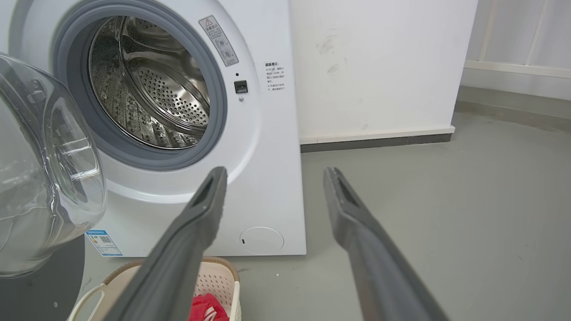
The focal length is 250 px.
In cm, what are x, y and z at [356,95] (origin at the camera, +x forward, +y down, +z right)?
(104.0, -27.1, 29.0)

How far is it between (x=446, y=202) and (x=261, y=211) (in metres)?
0.64

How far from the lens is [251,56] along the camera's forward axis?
1.344 ft

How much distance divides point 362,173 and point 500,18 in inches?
44.38

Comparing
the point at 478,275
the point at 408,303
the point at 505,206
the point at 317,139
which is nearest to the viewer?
the point at 408,303

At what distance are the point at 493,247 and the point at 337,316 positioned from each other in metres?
0.47

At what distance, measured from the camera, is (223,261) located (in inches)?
20.29

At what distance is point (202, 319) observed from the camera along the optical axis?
48.4 cm

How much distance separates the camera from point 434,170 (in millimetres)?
985

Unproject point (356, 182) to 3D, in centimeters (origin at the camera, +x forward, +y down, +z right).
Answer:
(96.5, 8.4, 26.8)

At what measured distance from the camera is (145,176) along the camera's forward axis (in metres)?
0.56

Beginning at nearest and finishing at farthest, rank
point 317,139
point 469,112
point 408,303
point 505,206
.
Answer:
point 408,303 < point 505,206 < point 317,139 < point 469,112

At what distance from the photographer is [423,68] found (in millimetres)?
989

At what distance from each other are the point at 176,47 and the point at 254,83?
475 millimetres

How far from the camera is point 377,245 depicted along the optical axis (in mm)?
77

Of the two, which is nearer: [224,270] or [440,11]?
[224,270]

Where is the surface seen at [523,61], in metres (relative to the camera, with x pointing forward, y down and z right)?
(1.338, -0.531, 1.279)

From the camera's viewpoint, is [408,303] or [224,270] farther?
[224,270]

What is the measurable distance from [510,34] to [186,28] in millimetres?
1653

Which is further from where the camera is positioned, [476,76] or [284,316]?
[476,76]

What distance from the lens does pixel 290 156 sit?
1.633 ft

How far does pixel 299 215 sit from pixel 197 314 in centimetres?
29.8

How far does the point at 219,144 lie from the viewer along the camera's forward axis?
0.51 meters
